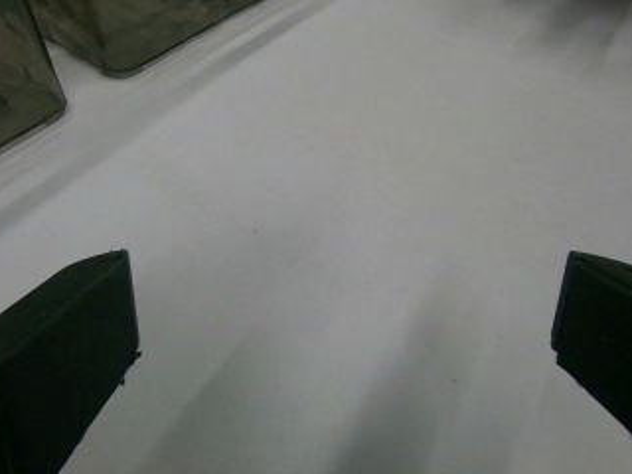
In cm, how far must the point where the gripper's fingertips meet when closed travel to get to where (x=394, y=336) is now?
3.7

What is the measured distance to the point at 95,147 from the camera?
167 millimetres

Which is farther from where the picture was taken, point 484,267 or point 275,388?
point 484,267

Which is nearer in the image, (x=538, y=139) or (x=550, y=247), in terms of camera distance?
(x=550, y=247)

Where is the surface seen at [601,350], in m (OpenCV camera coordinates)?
(0.049, 0.020, 0.074)

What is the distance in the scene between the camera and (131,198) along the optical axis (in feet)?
0.507

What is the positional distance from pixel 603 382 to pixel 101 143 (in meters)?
0.176

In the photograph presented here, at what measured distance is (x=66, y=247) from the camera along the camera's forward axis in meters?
0.139

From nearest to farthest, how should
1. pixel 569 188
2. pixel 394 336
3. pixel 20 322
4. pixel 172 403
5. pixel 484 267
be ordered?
pixel 20 322
pixel 172 403
pixel 394 336
pixel 484 267
pixel 569 188

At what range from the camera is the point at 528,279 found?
156 millimetres

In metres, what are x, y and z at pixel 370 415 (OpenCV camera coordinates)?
(0.015, 0.050, 0.120)

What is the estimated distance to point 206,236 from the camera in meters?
0.149

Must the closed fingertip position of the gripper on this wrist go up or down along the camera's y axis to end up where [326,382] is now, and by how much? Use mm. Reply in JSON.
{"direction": "down", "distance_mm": 35}

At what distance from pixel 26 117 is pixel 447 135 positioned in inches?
6.92

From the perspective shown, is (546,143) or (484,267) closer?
(484,267)

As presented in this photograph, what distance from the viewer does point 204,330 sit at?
129 millimetres

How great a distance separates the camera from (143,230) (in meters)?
0.147

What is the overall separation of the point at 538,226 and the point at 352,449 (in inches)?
4.53

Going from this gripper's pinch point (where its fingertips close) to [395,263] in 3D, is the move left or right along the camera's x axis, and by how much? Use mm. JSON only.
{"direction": "right", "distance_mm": 21}

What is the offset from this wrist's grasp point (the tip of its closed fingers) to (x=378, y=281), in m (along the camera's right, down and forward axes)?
(0.014, 0.008, 0.033)

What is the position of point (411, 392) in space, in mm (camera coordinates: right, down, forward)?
(28, 45, 126)

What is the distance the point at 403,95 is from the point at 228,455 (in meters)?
0.176

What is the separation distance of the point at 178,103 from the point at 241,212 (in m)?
0.068

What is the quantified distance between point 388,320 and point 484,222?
0.204 feet

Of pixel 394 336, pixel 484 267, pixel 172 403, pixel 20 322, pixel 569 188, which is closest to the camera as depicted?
pixel 20 322

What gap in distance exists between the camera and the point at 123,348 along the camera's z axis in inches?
3.05

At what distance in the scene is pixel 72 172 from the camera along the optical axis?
0.158 meters
